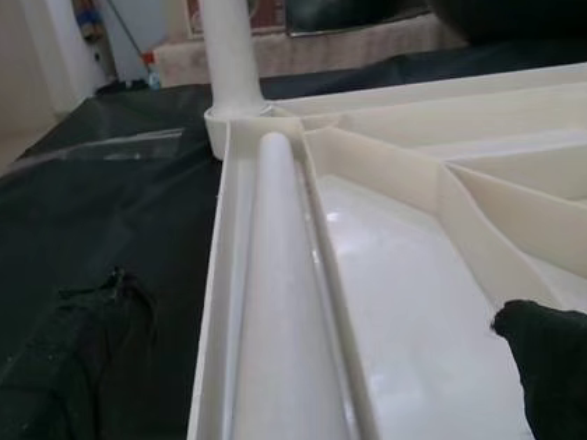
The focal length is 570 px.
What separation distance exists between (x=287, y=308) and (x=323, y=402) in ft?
0.142

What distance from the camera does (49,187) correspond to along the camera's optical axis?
1.422ft

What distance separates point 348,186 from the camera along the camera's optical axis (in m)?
0.361

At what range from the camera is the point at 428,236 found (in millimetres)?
290

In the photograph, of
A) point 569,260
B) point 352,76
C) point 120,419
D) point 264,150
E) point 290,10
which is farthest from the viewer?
point 290,10

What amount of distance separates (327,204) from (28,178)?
265mm

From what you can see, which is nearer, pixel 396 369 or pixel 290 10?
pixel 396 369

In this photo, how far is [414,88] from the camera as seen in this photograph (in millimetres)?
459

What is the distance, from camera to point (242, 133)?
0.423 meters

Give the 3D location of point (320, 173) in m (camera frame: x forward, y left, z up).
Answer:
(0.383, -0.018, 0.030)

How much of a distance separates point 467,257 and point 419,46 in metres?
0.806

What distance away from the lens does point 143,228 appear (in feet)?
1.145

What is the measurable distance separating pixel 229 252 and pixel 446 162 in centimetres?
12.7

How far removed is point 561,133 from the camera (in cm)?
39.7

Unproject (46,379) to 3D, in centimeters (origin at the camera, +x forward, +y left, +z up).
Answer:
(6.6, 2.9, -1.9)

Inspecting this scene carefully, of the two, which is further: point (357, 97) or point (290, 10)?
point (290, 10)

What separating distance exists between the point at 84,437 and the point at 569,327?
68mm

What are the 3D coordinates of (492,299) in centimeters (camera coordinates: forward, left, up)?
(23.9, -8.4, -3.4)

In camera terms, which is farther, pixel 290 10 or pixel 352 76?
pixel 290 10

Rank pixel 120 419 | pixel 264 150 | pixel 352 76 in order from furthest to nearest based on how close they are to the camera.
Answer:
pixel 352 76
pixel 264 150
pixel 120 419

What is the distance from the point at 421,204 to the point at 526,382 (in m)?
0.229

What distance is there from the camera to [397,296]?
0.799 ft

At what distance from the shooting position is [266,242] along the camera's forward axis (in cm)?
23.4
